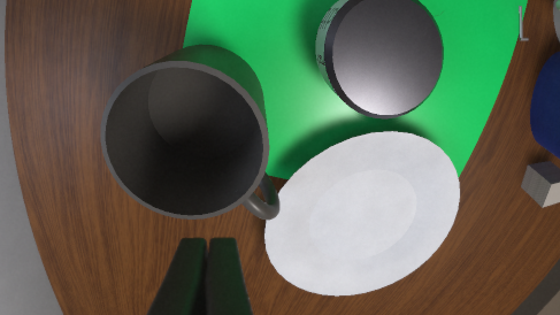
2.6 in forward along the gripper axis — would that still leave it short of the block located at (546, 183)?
yes
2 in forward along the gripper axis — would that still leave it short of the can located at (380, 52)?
yes
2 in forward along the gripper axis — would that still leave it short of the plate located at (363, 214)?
yes
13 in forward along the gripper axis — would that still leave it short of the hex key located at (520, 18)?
no
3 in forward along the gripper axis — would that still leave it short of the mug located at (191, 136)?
yes
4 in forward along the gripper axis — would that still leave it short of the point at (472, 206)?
yes
